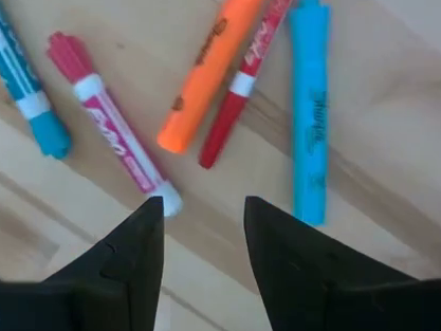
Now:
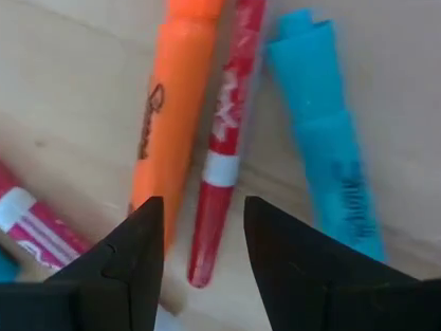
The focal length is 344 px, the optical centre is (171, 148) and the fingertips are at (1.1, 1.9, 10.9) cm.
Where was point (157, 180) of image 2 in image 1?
[204, 79]
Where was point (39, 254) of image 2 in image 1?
[104, 121]
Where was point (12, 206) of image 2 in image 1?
[92, 84]
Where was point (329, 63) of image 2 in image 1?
[323, 28]
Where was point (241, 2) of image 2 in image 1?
out of view
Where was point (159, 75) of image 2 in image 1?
[225, 13]
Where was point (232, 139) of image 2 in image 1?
[256, 66]
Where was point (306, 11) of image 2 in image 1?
out of view
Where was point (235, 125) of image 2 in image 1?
[259, 57]
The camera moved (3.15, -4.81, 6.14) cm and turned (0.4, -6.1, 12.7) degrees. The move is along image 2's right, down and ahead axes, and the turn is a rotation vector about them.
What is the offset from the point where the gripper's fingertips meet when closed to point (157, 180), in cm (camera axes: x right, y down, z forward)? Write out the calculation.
In image 1: (204, 79)
Lens distortion: small
Corrected for the turn = (204, 79) rotated by (-0.4, 6.1, -12.7) degrees = (225, 71)
Parallax in y = 71 - 180 = -109 px
Pixels from centre = 71 - 148 = -77 px
Depth = (focal length × move down - pixels from centre × move ahead) / parallax = (344 × (-4.81) - (-77) × 6.14) / (-109) = (-1654.64 - (-472.78)) / (-109) = -1181.86 / (-109) = 10.8 cm
Right of the camera = (x - centre x) × depth / focal length = (157 - 171) × 10.8 / 344 = -0.4 cm
Down from the camera = (y - centre y) × depth / focal length = (180 - 148) × 10.8 / 344 = 1.0 cm
From the fingertips = (right, down, depth) - fingertips = (-0.4, 1.0, 10.8) - (1.1, 1.9, 10.9) = (-1.5, -0.9, -0.1) cm
Between the fingers? yes
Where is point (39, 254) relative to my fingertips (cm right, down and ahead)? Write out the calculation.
In image 1: (104, 121)
Lens distortion: small
Corrected for the turn = (104, 121) rotated by (-0.4, 6.1, -12.7) degrees = (137, 135)
Parallax in y = 135 - 254 = -119 px
Pixels from centre = 135 - 148 = -13 px
Depth = (focal length × move down - pixels from centre × move ahead) / parallax = (344 × (-4.81) - (-13) × 6.14) / (-119) = (-1654.64 - (-79.82)) / (-119) = -1574.82 / (-119) = 13.2 cm
Right of the camera = (x - centre x) × depth / focal length = (39 - 171) × 13.2 / 344 = -5.1 cm
Down from the camera = (y - centre y) × depth / focal length = (254 - 148) × 13.2 / 344 = 4.1 cm
From the fingertips = (right, down, depth) - fingertips = (-5.1, 4.1, 13.2) - (1.1, 1.9, 10.9) = (-6.2, 2.2, 2.3) cm
Between the fingers? no
